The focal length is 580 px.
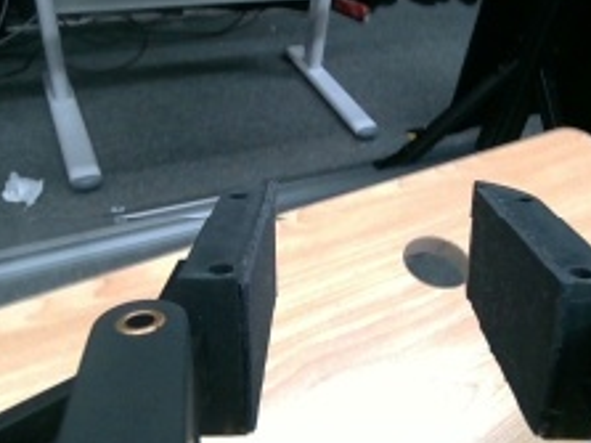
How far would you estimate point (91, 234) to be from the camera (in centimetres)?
123.7

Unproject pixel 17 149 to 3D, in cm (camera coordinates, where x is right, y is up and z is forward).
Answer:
(-67.0, 17.4, 140.6)

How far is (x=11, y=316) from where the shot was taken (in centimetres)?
34.2

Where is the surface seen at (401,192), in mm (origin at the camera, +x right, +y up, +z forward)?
(86, 24, 460)

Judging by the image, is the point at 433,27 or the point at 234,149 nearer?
the point at 234,149

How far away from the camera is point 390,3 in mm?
2276

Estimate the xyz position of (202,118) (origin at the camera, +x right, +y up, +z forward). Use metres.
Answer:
(-0.252, 0.284, 1.578)

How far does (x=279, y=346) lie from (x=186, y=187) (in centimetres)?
106.2

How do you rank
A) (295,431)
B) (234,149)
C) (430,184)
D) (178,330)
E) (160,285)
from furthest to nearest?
(234,149)
(430,184)
(160,285)
(295,431)
(178,330)

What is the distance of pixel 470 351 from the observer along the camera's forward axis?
35.9cm

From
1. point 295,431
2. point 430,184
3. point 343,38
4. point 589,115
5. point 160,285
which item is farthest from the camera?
point 343,38

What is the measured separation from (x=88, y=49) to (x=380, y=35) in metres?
1.007

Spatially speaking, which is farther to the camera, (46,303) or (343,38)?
(343,38)

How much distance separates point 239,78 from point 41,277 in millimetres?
867

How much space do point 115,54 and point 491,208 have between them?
6.015ft

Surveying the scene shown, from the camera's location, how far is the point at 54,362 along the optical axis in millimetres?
325

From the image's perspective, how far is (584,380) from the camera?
0.252 ft

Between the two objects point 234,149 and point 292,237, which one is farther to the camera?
point 234,149

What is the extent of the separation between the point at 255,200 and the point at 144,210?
124.4 centimetres

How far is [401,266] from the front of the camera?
40.3 centimetres

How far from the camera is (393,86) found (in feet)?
5.994

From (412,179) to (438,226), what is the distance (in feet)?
0.179

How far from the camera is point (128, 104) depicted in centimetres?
158.1
